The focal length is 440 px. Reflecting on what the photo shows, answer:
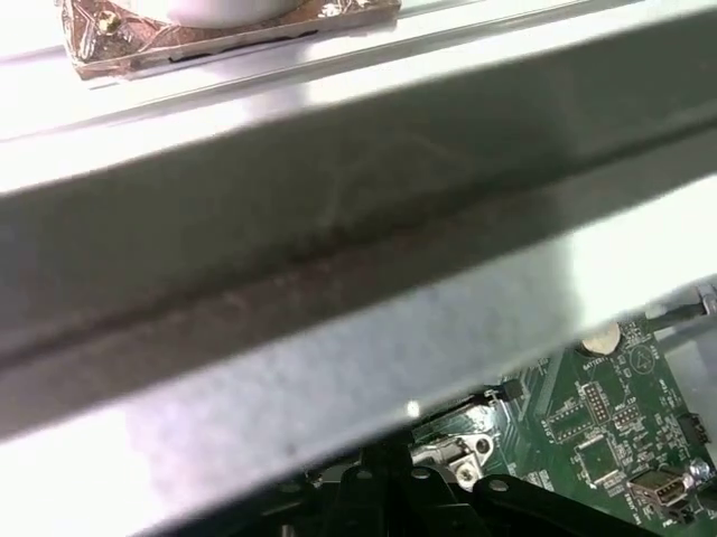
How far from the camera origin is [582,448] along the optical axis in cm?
18.4

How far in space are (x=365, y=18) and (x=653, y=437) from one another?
23.8 cm

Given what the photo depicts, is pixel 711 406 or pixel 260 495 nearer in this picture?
pixel 260 495

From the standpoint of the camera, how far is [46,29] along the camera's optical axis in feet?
0.661

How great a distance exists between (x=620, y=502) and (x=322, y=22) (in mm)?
256

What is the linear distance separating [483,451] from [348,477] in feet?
0.300

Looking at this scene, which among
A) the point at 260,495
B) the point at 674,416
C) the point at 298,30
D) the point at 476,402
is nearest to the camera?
the point at 260,495

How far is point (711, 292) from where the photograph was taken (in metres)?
0.227

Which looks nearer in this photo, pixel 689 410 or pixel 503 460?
pixel 503 460

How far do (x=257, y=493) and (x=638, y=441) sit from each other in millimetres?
168

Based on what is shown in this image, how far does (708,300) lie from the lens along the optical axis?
0.222 m

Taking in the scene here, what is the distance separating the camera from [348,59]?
0.725 ft

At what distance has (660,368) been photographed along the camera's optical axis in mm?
198

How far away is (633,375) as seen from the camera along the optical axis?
19.5cm

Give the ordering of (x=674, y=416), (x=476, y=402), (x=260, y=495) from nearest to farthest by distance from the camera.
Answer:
(x=260, y=495)
(x=476, y=402)
(x=674, y=416)

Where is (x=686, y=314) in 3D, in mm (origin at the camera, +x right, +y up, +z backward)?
(167, -21, -223)

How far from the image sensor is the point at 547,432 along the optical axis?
18.3 centimetres

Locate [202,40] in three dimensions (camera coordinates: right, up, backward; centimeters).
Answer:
(-7.3, 10.9, -20.4)

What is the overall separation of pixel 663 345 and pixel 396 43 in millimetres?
203

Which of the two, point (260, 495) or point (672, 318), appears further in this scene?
point (672, 318)

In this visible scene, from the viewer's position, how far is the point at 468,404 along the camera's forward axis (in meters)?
0.171

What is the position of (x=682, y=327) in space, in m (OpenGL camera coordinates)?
(0.164, -0.027, -0.221)

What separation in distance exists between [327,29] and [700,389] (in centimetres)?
25.6
